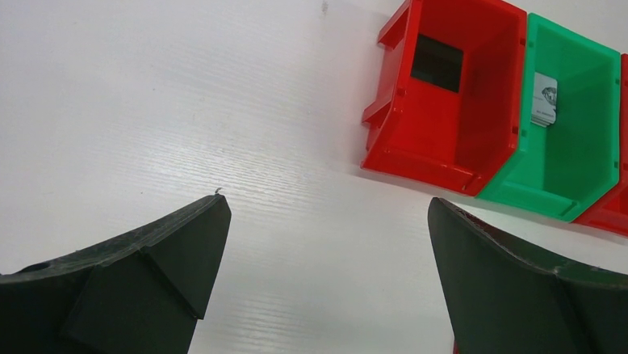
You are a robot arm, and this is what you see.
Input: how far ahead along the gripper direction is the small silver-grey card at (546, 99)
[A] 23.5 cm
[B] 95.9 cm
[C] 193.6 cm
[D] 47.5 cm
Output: [A] 23.5 cm
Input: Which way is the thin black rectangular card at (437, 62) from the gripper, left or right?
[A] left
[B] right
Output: [B] right
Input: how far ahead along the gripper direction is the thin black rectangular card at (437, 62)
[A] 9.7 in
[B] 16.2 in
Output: [A] 9.7 in
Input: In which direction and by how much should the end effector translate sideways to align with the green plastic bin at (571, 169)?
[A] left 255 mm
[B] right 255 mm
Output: [B] right 255 mm
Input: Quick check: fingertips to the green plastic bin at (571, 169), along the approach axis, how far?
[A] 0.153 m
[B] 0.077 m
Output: [A] 0.153 m
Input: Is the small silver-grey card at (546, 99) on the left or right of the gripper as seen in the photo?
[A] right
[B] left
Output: [A] right
